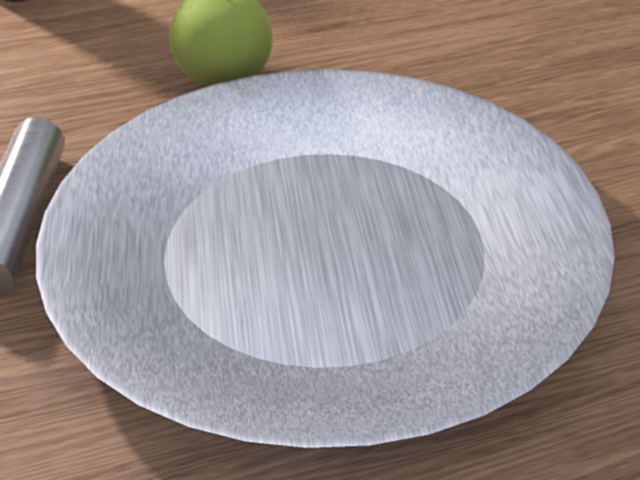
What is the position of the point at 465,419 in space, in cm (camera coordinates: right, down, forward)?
(5.5, 6.8, 38.4)

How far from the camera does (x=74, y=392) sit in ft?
1.40

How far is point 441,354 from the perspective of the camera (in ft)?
1.41

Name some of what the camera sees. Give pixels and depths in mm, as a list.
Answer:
- plate (324, 258): 482 mm

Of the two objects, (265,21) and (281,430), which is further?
(265,21)

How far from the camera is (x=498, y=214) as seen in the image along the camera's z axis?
0.50 metres

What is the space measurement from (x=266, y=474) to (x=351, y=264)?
122mm

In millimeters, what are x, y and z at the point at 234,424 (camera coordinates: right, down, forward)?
(-33, 71, 386)

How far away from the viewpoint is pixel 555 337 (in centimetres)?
42.0

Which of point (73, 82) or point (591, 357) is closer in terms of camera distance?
point (591, 357)

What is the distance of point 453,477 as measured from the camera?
1.284 feet

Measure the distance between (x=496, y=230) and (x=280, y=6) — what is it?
0.878ft

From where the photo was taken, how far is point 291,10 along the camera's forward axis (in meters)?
0.68

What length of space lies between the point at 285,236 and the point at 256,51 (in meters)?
0.14

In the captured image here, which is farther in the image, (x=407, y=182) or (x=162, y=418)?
(x=407, y=182)

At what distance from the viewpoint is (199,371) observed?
1.377 ft

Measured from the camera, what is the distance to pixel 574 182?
496 millimetres

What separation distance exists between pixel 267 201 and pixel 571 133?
0.18m
